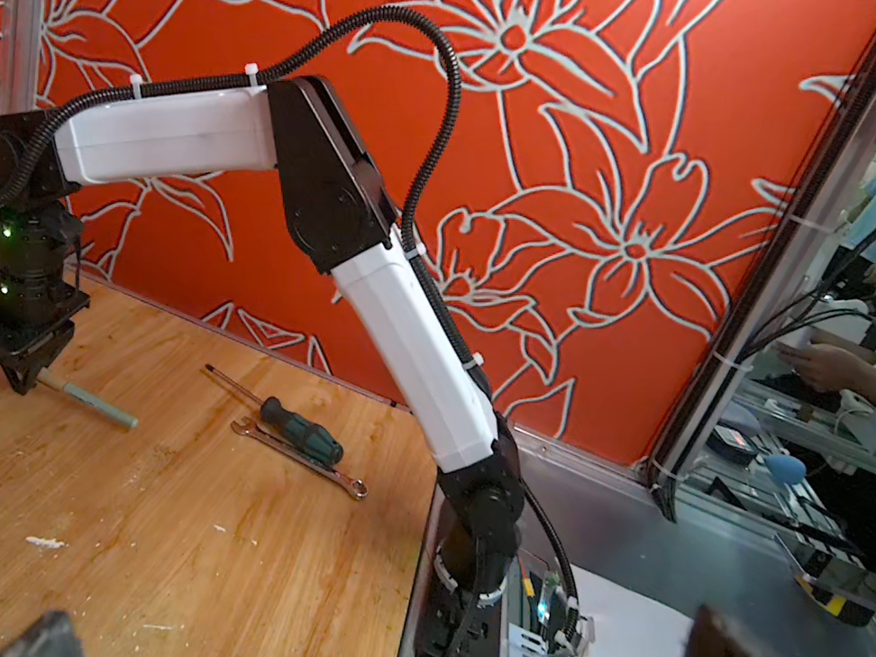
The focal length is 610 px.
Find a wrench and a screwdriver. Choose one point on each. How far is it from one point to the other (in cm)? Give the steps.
Wrench: at (247, 429), depth ~ 68.2 cm
Screwdriver: at (307, 436), depth ~ 66.0 cm
Difference in the image plane ~ 7.0 cm
Depth difference = 68.2 - 66.0 = 2.2 cm
Straight-line distance = sqrt(difference in the image plane**2 + depth difference**2) = sqrt(7.0**2 + 2.2**2) = 7.3 cm
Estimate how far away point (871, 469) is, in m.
1.12
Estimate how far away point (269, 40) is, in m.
0.79
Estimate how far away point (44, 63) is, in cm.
86.9
